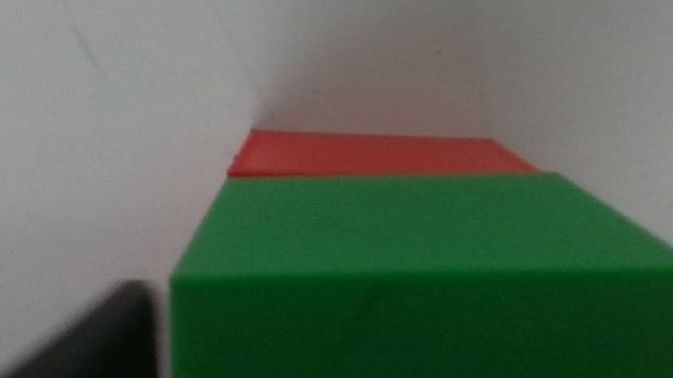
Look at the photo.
you need to point at the green cube - up or down in your camera picture?
Answer: up
For this image, determine the depth of the green cube. [centimeters] Roughly is fine.
Answer: 9 centimeters
